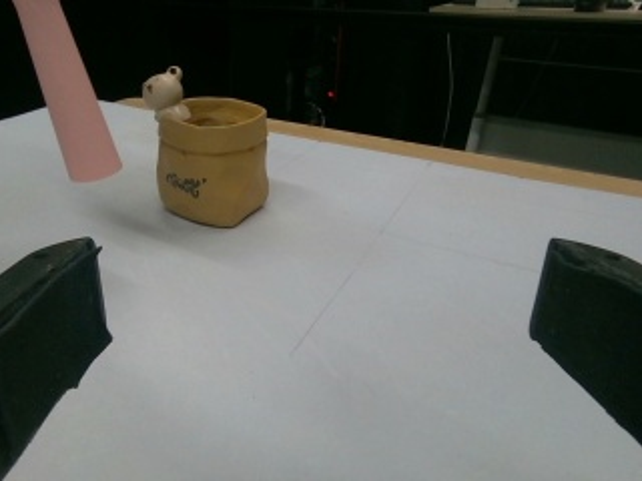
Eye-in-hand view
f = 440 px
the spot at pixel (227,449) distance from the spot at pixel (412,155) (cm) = 38.7
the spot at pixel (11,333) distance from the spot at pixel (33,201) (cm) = 34.6
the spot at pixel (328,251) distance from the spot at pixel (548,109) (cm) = 153.8
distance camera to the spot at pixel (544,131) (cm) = 158.2
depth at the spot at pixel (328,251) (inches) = 11.6
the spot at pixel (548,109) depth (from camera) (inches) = 61.0
